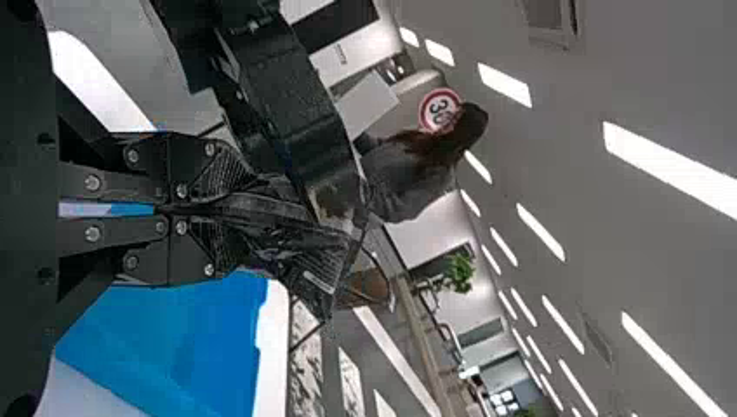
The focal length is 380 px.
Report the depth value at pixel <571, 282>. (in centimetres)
about 483.4 cm
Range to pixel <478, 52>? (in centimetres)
about 448.6 cm
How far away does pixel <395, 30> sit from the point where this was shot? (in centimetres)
about 702.3 cm
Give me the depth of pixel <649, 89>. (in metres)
about 2.382 m
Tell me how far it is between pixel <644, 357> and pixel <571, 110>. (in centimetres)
about 276.1 cm
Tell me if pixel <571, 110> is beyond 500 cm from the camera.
no
